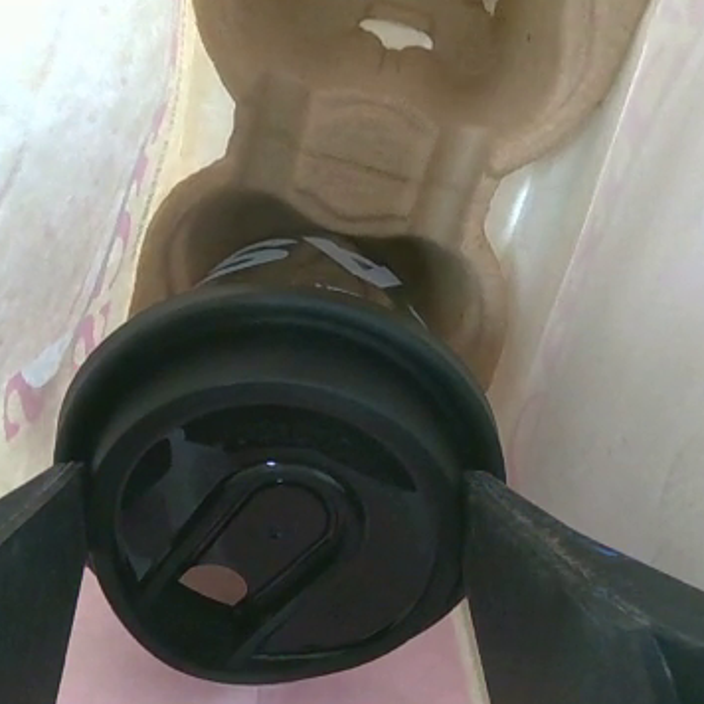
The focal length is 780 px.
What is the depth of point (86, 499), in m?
0.143
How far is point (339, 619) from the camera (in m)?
0.153
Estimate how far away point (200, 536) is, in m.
0.143
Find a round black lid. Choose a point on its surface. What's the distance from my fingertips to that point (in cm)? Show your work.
Where the fingertips would meet: pixel (272, 486), depth ~ 14.9 cm
Round black lid: pixel (275, 443), depth ~ 13.3 cm
Forward = object depth - fingertip depth = 13.3 - 14.9 = -1.6 cm
Right of the fingertips ~ 0.1 cm
Down from the fingertips ~ -0.9 cm
Total distance = sqrt(forward**2 + right**2 + down**2) = sqrt((-1.6)**2 + 0.1**2 + (-0.9)**2) = 1.8 cm
